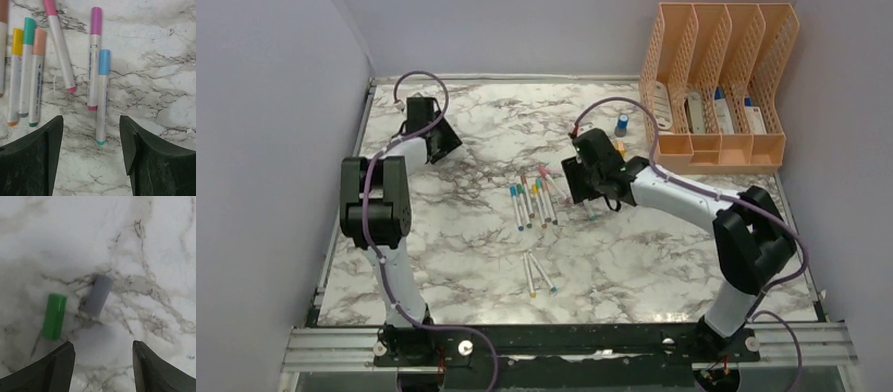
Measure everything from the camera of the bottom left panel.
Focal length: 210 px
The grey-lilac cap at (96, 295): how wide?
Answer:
1.4 cm.
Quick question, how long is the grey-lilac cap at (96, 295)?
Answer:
3.1 cm.
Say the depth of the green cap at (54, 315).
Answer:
13.9 cm.
